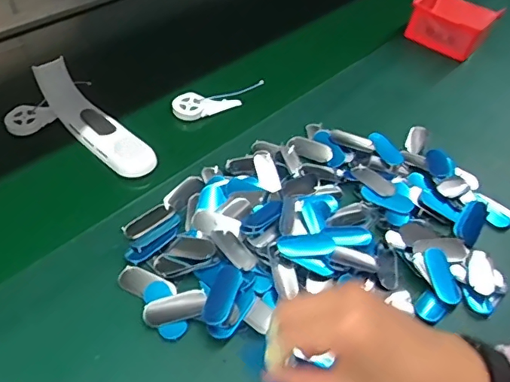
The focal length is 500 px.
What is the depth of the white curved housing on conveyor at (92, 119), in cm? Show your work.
Edge pixels: (36, 66), (145, 176)
Actual size ≈ 19.1 cm
Apparent size = sqrt((145 - 36)^2 + (176 - 66)^2) = 155 px
Distance = focal length * actual size / apparent size = 500 * 19.1 / 155 = 61.6 cm
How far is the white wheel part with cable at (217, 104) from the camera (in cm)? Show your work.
Edge pixels: (173, 100), (264, 84)
Actual size ≈ 12.9 cm
Apparent size = sqrt((264 - 173)^2 + (100 - 84)^2) = 92 px
Distance = focal length * actual size / apparent size = 500 * 12.9 / 92 = 70.1 cm
